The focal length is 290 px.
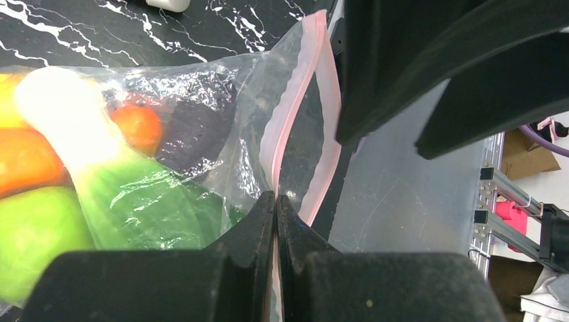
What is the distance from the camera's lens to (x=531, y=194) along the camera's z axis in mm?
1848

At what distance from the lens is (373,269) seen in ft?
0.106

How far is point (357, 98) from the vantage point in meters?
0.138

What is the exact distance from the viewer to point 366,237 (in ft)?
1.634

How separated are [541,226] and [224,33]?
0.930m

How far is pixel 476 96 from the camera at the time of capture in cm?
15.4

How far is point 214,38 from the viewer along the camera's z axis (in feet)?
1.308

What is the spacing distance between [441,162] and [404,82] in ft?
1.958

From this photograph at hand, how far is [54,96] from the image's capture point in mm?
222

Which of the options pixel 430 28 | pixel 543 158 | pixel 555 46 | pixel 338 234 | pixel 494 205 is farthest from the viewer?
pixel 543 158

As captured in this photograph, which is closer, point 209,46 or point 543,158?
point 209,46

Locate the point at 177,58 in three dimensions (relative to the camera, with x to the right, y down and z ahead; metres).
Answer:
(-0.137, -0.131, 0.371)

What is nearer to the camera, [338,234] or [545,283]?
[338,234]

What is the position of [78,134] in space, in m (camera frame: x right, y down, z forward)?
(-0.156, -0.020, 0.216)

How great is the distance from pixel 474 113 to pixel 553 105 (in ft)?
0.104

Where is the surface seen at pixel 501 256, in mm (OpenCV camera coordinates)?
(638, 280, 855)

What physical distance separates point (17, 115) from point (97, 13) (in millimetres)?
178

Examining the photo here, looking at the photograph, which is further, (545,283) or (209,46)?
(545,283)

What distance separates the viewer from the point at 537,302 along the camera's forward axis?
77.0cm

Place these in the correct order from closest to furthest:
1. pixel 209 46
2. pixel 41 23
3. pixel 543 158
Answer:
pixel 41 23 < pixel 209 46 < pixel 543 158

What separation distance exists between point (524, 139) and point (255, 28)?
2.064m

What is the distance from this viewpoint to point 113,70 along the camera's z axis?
1.088ft

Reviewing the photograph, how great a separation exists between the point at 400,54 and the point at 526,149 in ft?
7.358
